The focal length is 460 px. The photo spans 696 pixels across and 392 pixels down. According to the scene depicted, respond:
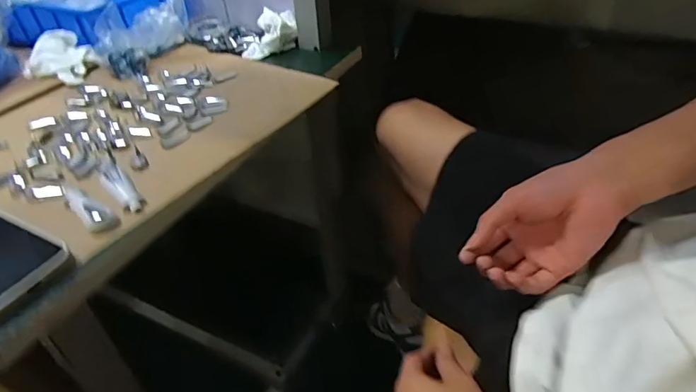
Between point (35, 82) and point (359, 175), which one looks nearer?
point (35, 82)

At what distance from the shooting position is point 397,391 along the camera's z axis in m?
0.387

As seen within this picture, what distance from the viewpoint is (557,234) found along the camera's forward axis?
416 mm

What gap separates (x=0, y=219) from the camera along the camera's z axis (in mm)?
417

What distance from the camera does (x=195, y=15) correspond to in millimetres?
803

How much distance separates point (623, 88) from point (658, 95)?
2.28 inches

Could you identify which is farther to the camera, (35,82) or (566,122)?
(566,122)

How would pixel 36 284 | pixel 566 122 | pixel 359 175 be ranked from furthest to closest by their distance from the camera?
1. pixel 359 175
2. pixel 566 122
3. pixel 36 284

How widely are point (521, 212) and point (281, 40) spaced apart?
47.2cm

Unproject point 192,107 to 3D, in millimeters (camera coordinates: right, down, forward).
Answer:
(-200, -113, 594)

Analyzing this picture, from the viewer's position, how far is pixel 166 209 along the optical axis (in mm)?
449

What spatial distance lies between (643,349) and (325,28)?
589mm

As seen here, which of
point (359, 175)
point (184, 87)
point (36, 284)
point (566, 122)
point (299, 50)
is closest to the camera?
point (36, 284)

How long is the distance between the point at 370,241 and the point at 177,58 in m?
0.697

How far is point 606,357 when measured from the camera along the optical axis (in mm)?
330

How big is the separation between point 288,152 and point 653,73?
0.688 m

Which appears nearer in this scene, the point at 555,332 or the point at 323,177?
the point at 555,332

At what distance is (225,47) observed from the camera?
73.9cm

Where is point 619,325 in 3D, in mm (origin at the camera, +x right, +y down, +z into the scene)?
(197, 94, 337)

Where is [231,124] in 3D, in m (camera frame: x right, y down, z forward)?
(-0.142, -0.087, 0.565)

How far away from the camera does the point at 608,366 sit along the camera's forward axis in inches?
12.78

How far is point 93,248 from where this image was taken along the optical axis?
1.332ft

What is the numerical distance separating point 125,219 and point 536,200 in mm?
372
